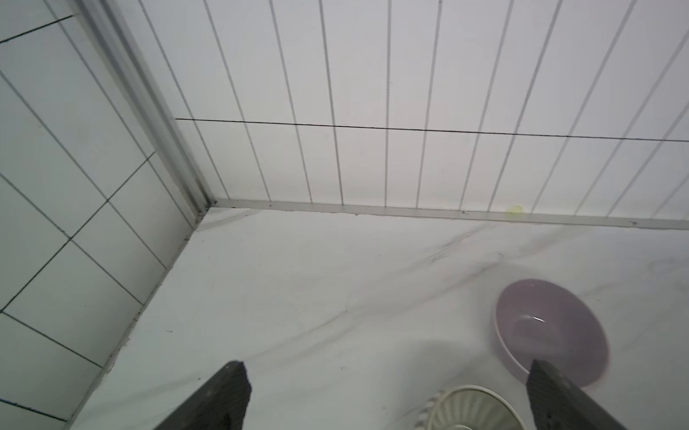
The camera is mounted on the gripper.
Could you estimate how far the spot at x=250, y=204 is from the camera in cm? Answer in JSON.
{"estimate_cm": 50.7}
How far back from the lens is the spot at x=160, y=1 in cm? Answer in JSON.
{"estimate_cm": 36.5}
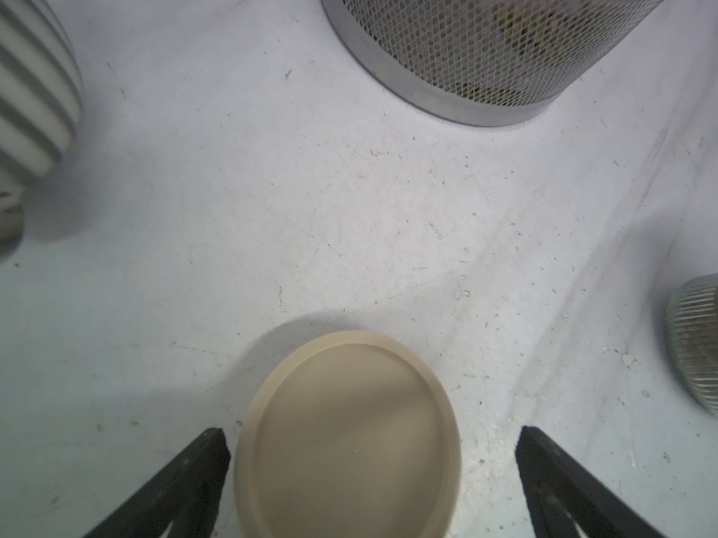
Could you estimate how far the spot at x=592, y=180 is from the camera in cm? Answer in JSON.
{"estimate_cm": 19.3}
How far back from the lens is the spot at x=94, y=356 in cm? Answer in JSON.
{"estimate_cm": 10.7}
